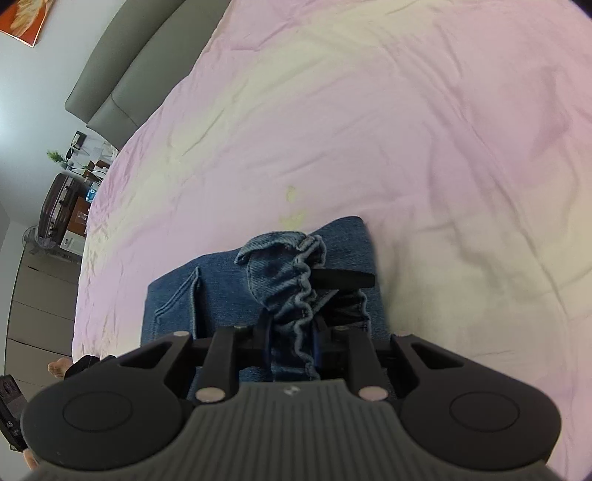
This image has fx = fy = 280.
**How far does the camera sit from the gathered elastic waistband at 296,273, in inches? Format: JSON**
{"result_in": 5.4}

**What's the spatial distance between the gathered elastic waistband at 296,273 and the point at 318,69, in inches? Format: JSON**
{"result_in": 13.5}

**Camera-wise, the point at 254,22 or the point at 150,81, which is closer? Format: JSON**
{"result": "point at 254,22"}

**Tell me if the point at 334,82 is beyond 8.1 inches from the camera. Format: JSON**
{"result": true}

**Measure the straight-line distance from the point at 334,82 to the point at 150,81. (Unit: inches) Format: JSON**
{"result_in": 38.3}

